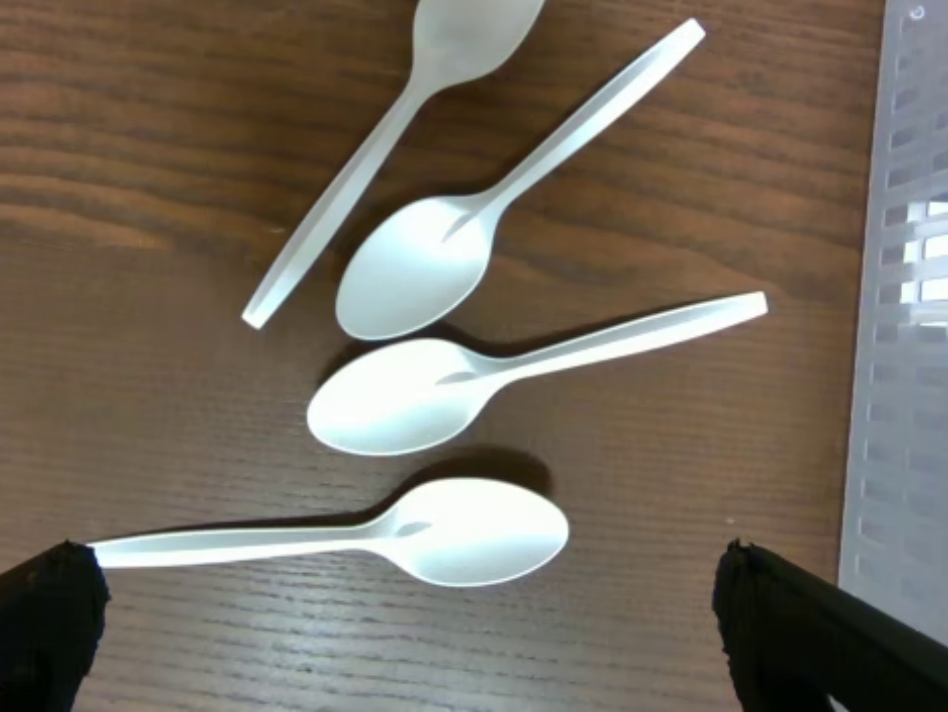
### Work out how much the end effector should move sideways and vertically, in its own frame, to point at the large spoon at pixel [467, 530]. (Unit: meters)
0.022 m to the right / 0.082 m down.

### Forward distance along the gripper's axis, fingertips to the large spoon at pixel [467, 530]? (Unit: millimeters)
103 mm.

